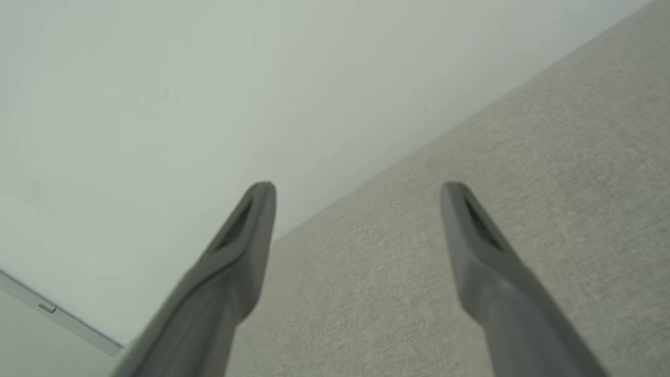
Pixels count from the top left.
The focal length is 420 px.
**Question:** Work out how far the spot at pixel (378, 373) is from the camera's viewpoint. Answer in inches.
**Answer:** 10.7 in.

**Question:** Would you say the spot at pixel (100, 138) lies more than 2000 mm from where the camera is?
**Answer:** No.

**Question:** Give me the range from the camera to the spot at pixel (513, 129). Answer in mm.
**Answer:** 366 mm.

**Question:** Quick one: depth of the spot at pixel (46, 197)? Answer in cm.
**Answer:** 82.5 cm.

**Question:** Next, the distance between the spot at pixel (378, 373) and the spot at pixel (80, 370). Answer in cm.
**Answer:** 99.2 cm.

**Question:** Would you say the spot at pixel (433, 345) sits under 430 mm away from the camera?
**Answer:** Yes.

